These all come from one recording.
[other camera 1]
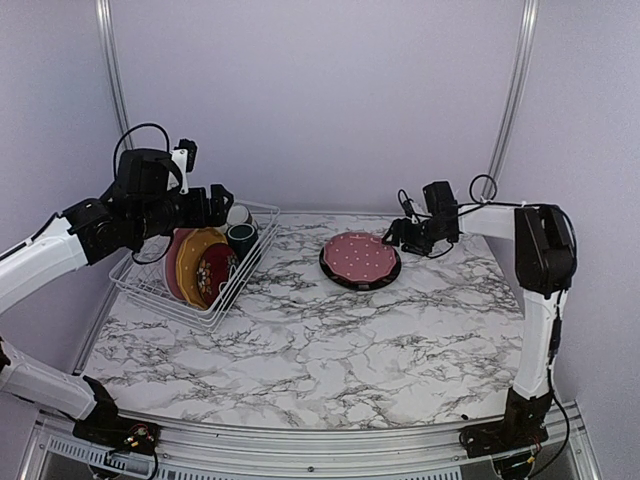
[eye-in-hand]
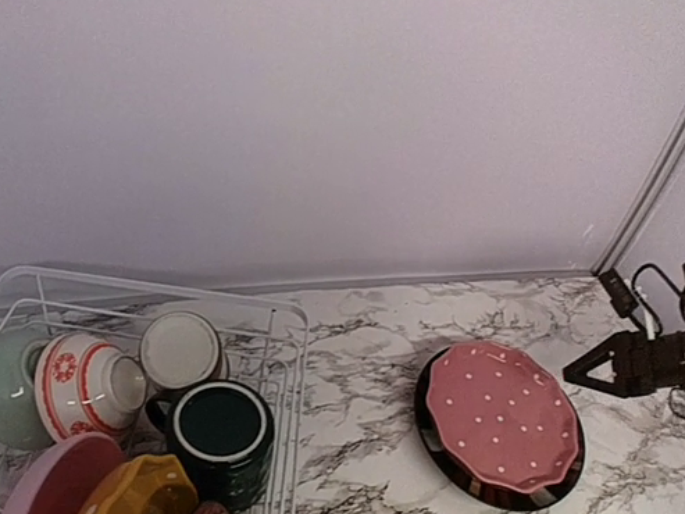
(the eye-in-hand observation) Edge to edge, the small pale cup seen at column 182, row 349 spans 65 millimeters.
